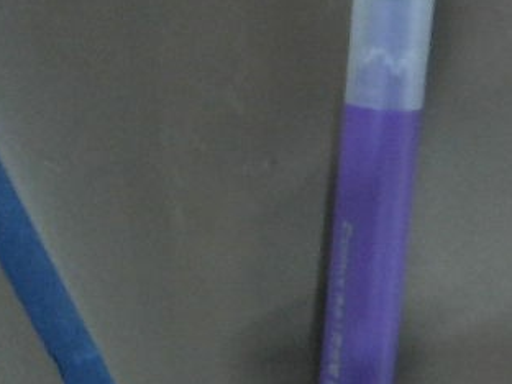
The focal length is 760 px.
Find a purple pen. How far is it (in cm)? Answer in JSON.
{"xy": [368, 274], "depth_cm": 16.1}
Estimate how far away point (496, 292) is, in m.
0.170
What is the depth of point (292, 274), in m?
0.168
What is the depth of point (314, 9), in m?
0.156
